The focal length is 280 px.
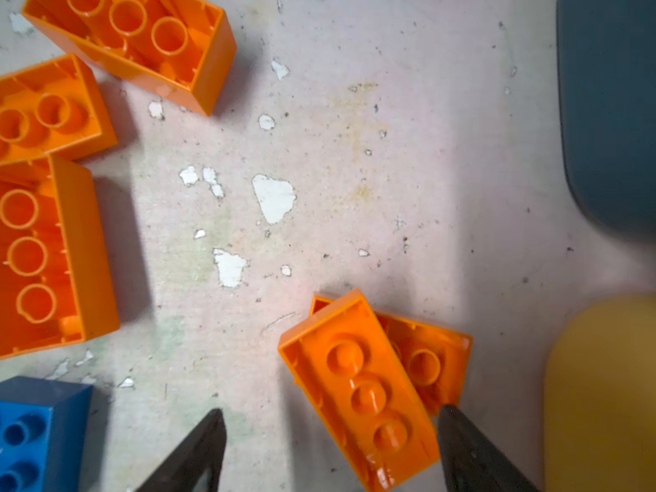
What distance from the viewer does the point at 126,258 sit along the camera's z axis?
0.123m

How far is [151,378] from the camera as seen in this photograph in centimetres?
12.2

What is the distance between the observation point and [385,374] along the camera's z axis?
9.7cm

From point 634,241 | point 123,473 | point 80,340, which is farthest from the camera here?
point 634,241

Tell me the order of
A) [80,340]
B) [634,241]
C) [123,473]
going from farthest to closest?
[634,241] → [123,473] → [80,340]

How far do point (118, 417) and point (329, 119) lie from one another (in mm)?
154

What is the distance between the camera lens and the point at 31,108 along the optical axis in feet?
0.381

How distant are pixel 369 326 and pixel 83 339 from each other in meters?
0.100

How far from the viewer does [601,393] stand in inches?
3.94

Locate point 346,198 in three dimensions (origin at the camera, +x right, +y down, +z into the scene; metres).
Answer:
(0.009, -0.020, 0.132)

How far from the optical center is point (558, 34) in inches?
5.57

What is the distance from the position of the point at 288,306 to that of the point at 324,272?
0.071 feet

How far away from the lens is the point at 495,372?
0.133 m

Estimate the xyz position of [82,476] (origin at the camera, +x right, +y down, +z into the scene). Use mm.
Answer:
(-106, 92, 118)

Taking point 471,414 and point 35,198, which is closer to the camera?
point 35,198

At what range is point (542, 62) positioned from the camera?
0.143 m

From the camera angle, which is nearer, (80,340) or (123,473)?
(80,340)

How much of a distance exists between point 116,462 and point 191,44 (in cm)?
16.4

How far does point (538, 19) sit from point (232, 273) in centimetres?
18.7

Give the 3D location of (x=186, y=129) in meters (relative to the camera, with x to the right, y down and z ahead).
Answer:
(-0.062, -0.048, 0.127)

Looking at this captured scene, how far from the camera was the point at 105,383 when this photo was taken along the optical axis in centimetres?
12.0

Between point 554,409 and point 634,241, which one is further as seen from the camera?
point 634,241

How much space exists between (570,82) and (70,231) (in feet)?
0.711
